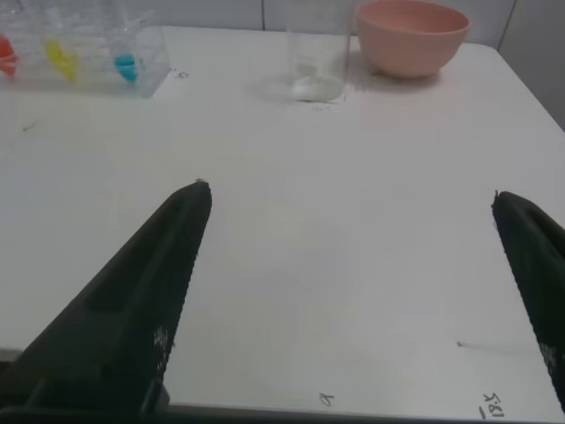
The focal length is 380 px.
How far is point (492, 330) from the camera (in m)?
0.25
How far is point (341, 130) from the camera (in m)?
0.42
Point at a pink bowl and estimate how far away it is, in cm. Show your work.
Pixel: (410, 51)
Edges: (359, 38), (464, 38)
Apparent size = 464 − 359 = 105 px
Actual size ≈ 12.7 cm
Depth = focal length × actual size ÷ apparent size = 380 × 12.7 ÷ 105 = 46.0 cm
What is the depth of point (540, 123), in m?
0.45
